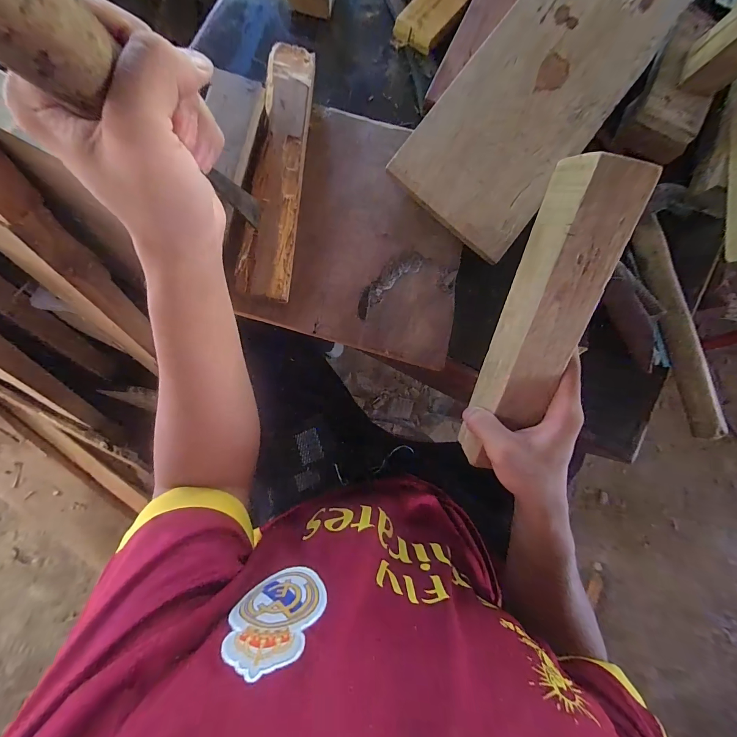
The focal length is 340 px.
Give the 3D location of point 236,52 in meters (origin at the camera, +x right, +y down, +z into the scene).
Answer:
(-0.139, -0.331, 0.357)

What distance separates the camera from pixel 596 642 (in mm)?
319

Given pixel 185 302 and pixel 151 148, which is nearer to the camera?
pixel 151 148

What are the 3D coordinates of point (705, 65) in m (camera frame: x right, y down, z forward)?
(0.328, -0.295, 0.332)

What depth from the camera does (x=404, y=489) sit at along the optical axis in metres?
0.428

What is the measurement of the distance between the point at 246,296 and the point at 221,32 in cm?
29.3

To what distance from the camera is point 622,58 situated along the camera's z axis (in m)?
0.338

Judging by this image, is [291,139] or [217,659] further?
[291,139]

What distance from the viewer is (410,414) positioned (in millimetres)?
1050

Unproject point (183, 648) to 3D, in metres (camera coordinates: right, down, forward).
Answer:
(-0.098, 0.147, 0.180)

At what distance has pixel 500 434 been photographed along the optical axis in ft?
0.896

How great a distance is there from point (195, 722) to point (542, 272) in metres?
0.316

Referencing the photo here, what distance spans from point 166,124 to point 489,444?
27.4cm

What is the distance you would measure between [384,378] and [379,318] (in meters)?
0.718

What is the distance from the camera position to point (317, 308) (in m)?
0.328

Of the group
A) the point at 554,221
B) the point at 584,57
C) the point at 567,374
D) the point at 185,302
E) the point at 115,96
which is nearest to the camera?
the point at 115,96

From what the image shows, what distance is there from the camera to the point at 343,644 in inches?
7.59

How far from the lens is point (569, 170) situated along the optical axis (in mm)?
231

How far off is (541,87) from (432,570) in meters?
0.459

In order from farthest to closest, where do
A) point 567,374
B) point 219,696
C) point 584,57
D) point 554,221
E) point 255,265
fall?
point 584,57
point 255,265
point 567,374
point 554,221
point 219,696

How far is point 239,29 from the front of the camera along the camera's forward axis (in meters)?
0.356

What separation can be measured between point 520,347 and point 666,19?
39.1cm
